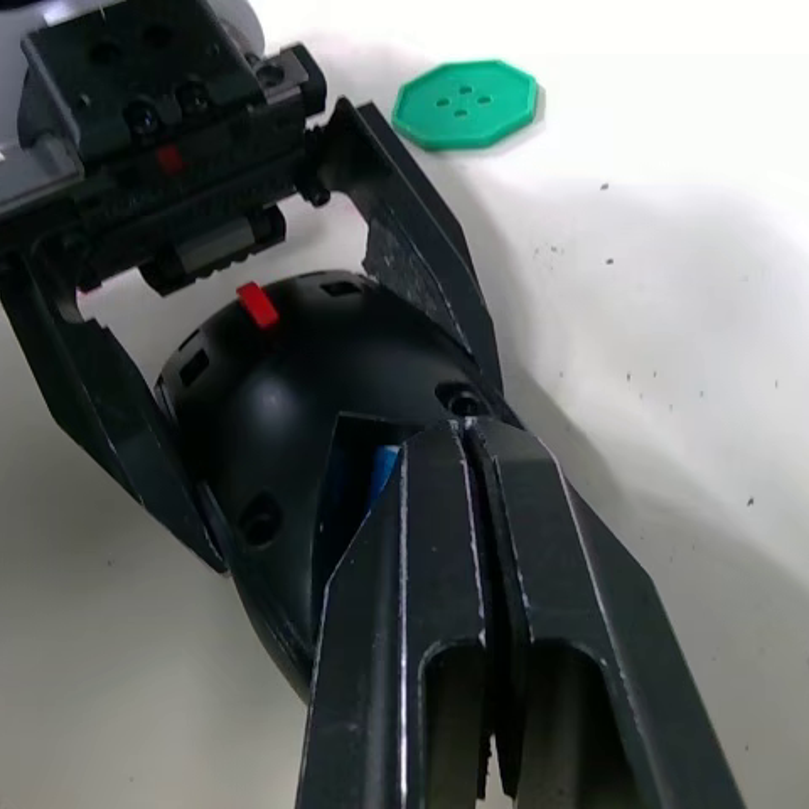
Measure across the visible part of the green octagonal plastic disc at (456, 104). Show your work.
True span: about 4.6 cm
Opposite edges: (394, 108), (537, 101)
Span in the image = sqrt((537 - 394)^2 + (108 - 101)^2) = 143 px
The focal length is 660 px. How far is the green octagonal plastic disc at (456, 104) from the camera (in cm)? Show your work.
Distance from the camera = focal length * true span / span in the image = 660 * 4.6 / 143 = 21.2 cm
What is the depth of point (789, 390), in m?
0.128
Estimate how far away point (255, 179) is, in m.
0.143
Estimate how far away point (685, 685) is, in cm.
5.7
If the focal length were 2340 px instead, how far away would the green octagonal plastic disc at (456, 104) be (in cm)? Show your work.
Distance from the camera = focal length * true span / span in the image = 2340 * 4.6 / 143 = 75.3 cm
